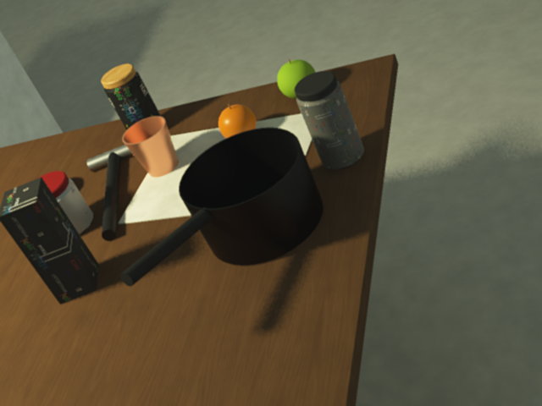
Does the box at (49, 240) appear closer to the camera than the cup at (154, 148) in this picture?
Yes
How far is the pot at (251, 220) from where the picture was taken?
120 centimeters
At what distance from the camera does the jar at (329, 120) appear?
131 centimeters
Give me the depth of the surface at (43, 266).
131 centimeters
